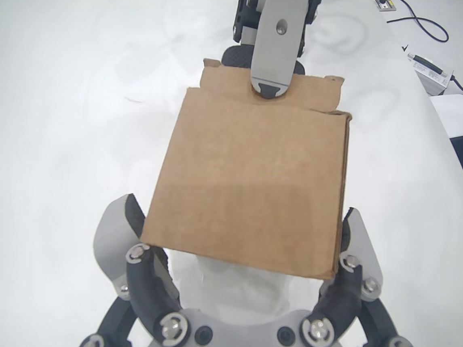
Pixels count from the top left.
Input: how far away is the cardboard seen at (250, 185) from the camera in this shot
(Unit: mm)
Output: Roughly 86 millimeters
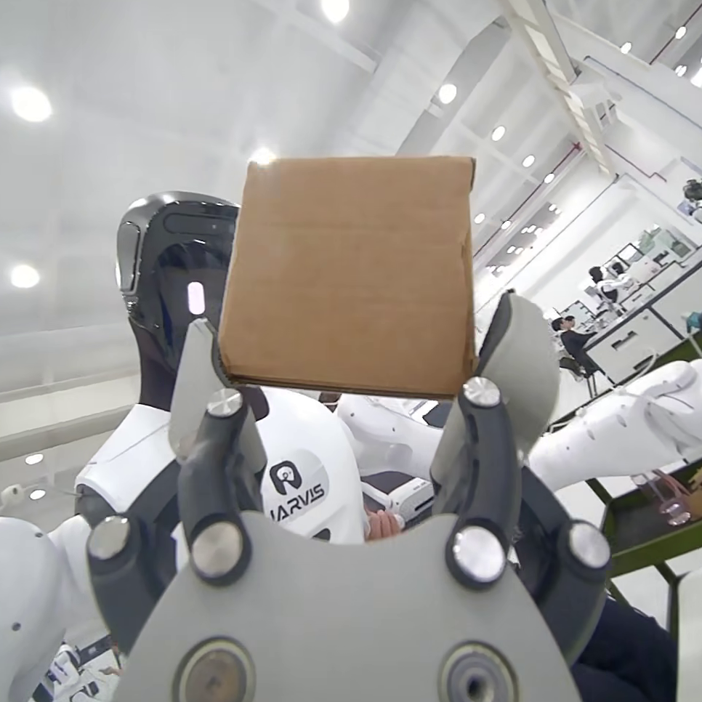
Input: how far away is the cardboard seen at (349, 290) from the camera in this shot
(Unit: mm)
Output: Roughly 111 millimeters
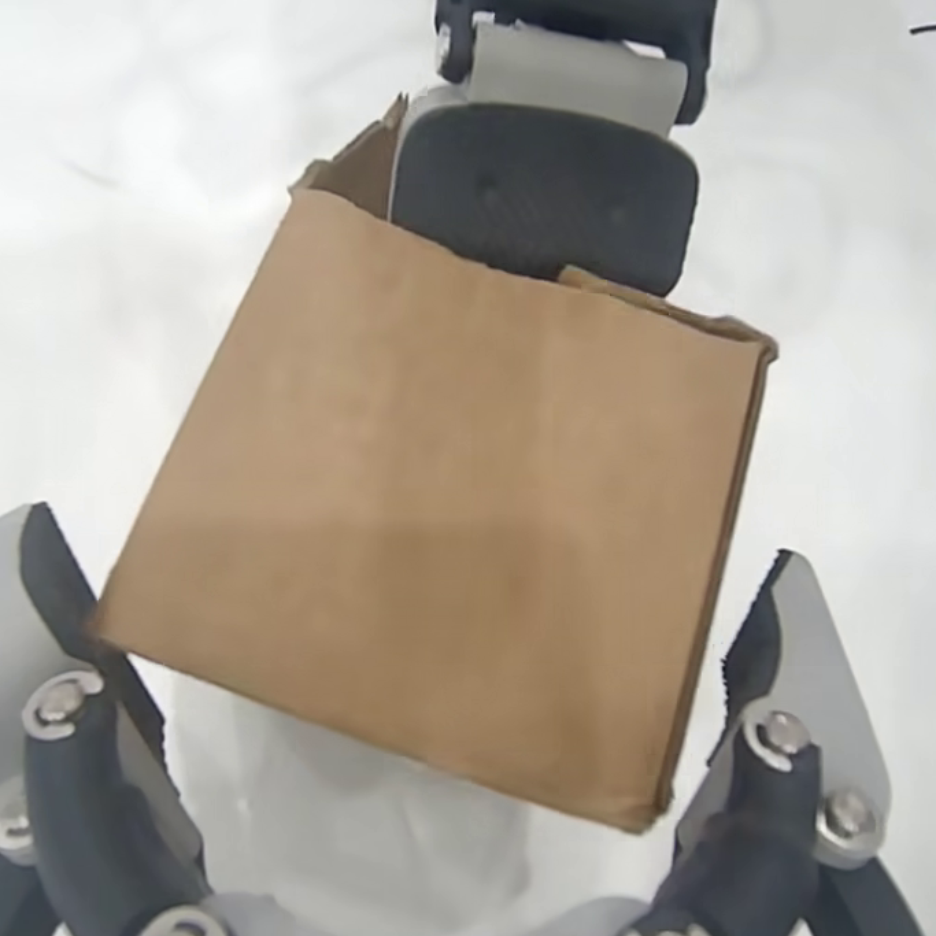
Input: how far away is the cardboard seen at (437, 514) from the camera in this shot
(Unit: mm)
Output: Roughly 100 millimeters
